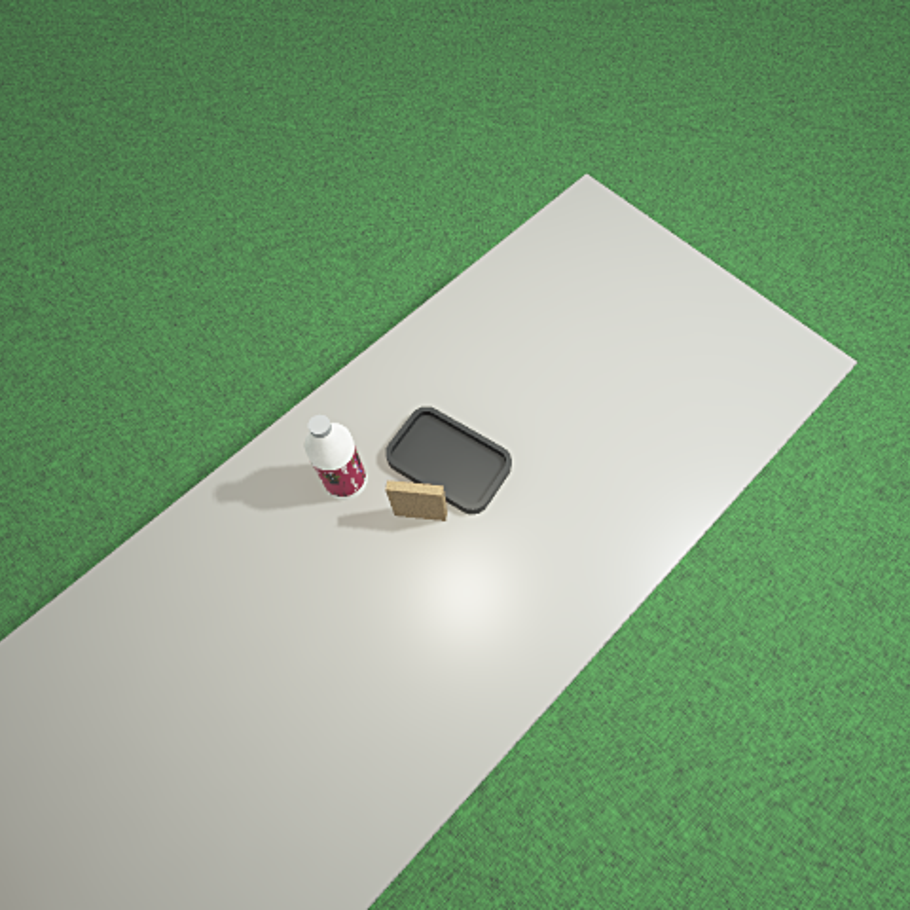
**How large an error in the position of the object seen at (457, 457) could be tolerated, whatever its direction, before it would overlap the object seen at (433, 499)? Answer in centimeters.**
1.4 cm

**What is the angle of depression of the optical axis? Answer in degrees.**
65°

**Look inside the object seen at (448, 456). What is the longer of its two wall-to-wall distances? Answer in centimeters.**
17.2 cm

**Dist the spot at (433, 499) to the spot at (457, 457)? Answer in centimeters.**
13.8 cm

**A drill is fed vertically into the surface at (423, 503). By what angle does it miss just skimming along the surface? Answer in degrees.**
1°

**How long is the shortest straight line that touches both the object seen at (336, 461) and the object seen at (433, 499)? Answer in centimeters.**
6.2 cm

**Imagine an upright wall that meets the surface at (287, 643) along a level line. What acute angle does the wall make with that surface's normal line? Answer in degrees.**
0°

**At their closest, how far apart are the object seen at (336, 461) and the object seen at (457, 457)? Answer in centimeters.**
3.9 cm

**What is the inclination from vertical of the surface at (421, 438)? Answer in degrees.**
90°

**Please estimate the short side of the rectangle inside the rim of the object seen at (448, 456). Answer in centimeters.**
10.4 cm

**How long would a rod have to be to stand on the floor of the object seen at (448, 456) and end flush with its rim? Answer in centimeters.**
1.5 cm

